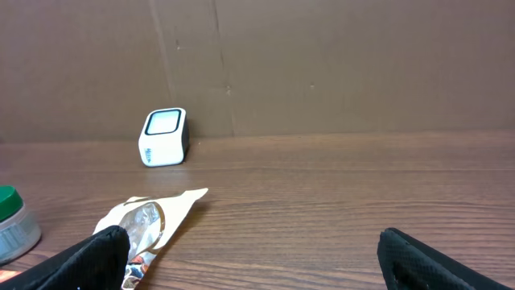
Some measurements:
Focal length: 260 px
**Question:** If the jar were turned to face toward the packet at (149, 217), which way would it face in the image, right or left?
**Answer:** right

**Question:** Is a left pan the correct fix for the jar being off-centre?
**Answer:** yes

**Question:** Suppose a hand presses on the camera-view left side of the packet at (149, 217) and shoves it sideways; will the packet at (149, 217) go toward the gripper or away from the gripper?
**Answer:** toward the gripper

